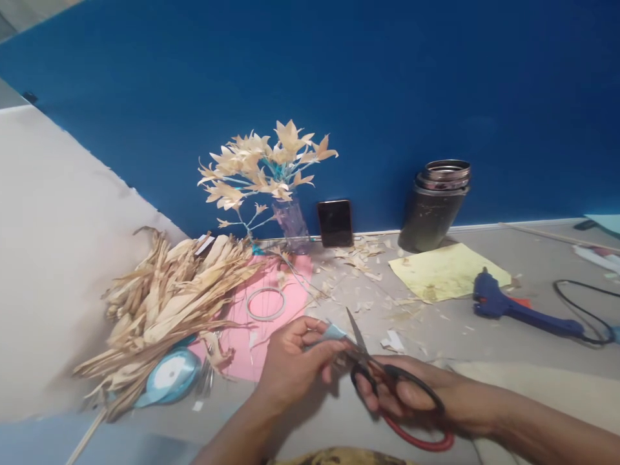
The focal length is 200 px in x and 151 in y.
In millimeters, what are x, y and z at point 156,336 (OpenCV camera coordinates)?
(-253, 229, 307)

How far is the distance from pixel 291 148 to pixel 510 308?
46.0 cm

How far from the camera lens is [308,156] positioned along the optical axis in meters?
0.354

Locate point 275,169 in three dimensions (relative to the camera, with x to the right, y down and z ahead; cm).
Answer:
(-5.6, -13.6, 32.5)

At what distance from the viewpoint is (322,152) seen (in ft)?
1.068

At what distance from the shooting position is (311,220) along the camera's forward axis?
50.3 centimetres

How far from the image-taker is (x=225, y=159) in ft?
0.877

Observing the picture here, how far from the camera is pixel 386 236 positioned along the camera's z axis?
561mm

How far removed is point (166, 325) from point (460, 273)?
561mm

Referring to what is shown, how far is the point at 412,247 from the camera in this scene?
0.505 metres

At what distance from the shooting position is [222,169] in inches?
12.88

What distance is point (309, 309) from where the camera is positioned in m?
0.413

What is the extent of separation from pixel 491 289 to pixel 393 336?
7.82 inches

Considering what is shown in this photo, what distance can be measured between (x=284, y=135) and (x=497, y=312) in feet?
1.548

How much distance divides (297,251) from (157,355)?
1.299 ft

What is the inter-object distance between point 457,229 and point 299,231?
389 millimetres

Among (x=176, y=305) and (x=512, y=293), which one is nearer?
(x=176, y=305)

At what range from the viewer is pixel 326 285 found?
45.3 centimetres

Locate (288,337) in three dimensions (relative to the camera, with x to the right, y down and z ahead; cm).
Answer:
(-2.8, 17.4, 25.4)

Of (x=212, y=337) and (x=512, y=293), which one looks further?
(x=512, y=293)
